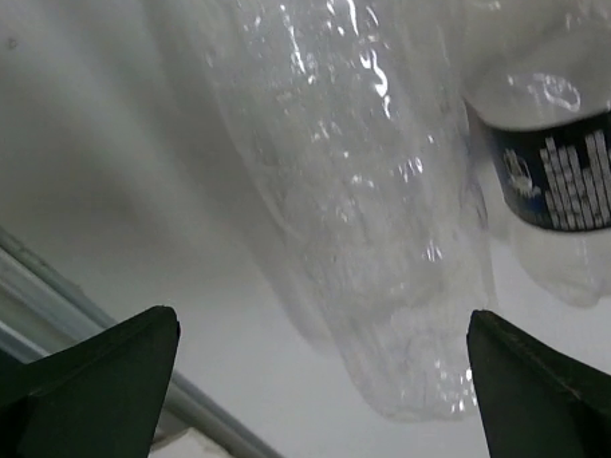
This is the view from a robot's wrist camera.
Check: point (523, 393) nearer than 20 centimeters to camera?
Yes
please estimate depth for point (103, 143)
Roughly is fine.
17 centimeters
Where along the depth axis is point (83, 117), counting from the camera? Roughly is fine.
16 centimeters
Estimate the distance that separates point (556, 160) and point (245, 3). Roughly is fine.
10 centimeters
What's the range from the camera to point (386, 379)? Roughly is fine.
26 centimeters
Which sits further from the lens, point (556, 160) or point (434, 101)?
Point (434, 101)
